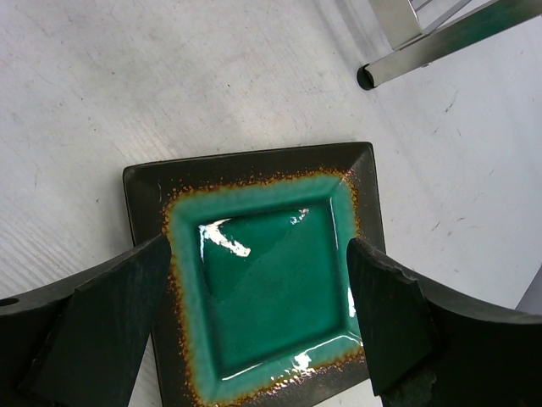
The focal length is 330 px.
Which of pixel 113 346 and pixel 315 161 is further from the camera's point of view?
pixel 315 161

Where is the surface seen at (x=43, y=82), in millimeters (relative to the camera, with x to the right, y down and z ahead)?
(-142, -79, 205)

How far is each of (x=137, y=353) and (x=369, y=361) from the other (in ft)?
0.269

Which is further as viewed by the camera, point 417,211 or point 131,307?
point 417,211

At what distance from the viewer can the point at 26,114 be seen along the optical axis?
0.662 ft

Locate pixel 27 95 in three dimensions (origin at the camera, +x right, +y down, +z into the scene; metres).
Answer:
(-0.150, -0.070, 0.202)

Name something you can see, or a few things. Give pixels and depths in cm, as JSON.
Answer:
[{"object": "square plate", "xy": [271, 280], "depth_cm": 26.5}]

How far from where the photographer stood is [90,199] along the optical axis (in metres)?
0.218

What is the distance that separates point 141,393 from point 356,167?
0.791 ft

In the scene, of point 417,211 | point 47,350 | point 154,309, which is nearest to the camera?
point 47,350

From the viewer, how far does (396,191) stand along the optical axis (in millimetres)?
336

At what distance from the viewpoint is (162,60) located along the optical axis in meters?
0.235

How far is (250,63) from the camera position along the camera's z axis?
0.264 metres

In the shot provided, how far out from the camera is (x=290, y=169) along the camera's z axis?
261mm

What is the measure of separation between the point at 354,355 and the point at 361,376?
1.9 cm

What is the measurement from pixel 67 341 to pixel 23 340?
1.5 cm

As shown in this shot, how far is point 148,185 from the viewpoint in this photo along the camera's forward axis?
0.212 metres

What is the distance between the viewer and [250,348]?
0.257 m
